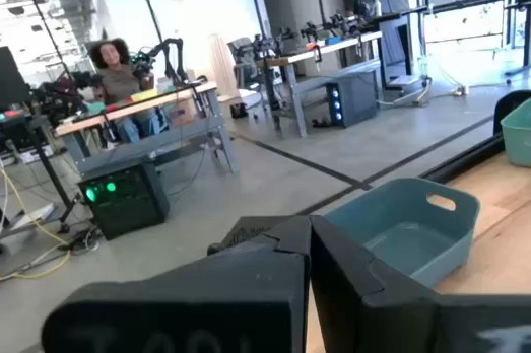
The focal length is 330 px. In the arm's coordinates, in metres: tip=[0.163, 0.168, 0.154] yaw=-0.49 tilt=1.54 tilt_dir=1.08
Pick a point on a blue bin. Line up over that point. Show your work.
Blue bin: pixel (415, 234)
Spot straight below the gripper: below the picture
Gap right in the picture ≈ 0.113 m
Gap up in the picture ≈ 0.217 m
Picture right, in the arm's axes = (cos(yaw), sin(yaw)) = (cos(-0.49), sin(-0.49)) = (0.882, -0.471)
Picture up, in the arm's axes = (-sin(yaw), cos(yaw)) = (0.471, 0.882)
Move = gap right × picture right + gap up × picture up = 0.113 × (0.882, -0.471) + 0.217 × (0.471, 0.882) = (0.202, 0.138) m
Target = tip + move = (0.163, 0.168) + (0.202, 0.138) = (0.365, 0.306) m
Length of the move = √(0.202² + 0.138²) = 0.245 m
Lined up to begin with (within 0.02 m)? 0.245 ≥ 0.02, so no
